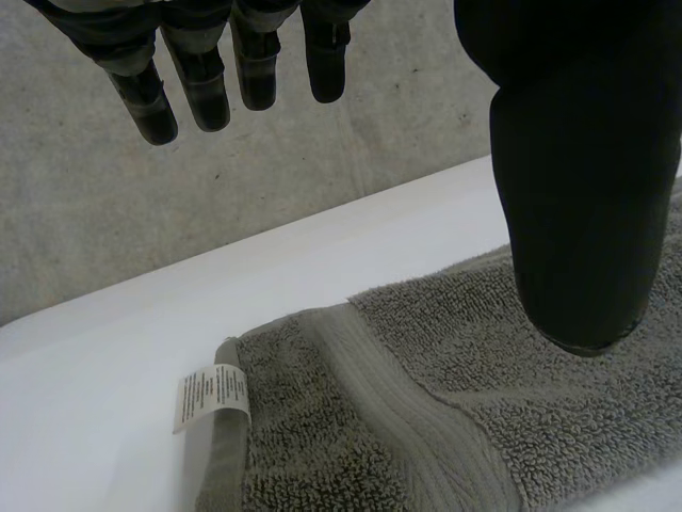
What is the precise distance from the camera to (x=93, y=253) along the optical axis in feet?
1.903

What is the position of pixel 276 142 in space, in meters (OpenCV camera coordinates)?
(-0.097, -0.174, 0.622)

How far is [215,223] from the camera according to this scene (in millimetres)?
624

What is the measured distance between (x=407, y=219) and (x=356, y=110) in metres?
0.205

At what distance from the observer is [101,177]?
0.558 meters

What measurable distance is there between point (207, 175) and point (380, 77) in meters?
0.305

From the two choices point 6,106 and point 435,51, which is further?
point 435,51

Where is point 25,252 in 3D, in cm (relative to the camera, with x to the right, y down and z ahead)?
(-42.3, -1.0, 55.3)

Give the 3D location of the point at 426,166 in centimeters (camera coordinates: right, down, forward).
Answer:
(14.5, -15.8, 71.5)

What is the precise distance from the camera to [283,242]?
0.591 m

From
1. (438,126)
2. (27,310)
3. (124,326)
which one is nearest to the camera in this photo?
(124,326)

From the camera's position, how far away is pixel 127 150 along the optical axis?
0.560 meters

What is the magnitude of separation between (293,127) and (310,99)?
0.157 feet

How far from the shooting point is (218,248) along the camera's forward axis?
63.2 centimetres

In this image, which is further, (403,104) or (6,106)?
(403,104)

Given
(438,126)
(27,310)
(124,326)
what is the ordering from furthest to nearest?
(438,126) → (27,310) → (124,326)

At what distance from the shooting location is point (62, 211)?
55.4 cm

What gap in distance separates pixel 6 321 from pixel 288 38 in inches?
21.59

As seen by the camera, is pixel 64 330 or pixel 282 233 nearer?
pixel 64 330

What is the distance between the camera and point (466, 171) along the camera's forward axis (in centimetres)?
69.3

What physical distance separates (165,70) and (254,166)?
16.8cm

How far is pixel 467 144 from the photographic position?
730mm

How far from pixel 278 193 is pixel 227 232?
0.319 ft
